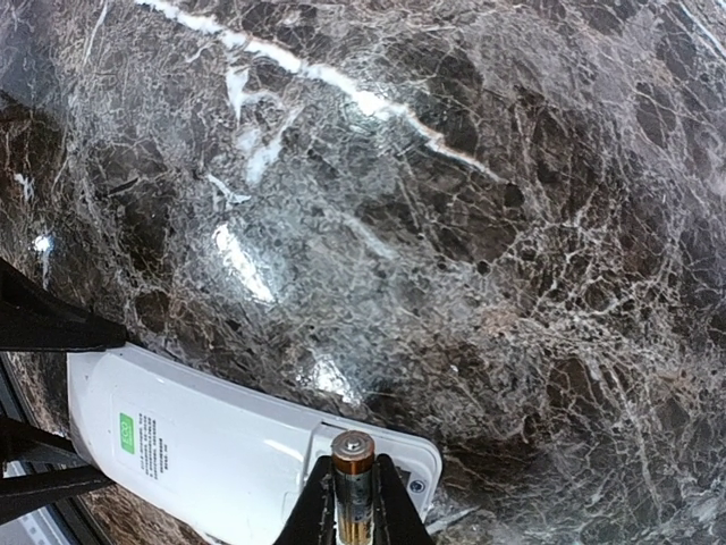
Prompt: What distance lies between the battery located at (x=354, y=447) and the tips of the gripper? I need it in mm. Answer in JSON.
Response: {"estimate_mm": 15}

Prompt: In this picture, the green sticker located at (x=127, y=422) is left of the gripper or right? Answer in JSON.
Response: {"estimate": "left"}

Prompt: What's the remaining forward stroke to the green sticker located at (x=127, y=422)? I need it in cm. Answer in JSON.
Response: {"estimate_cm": 1.5}

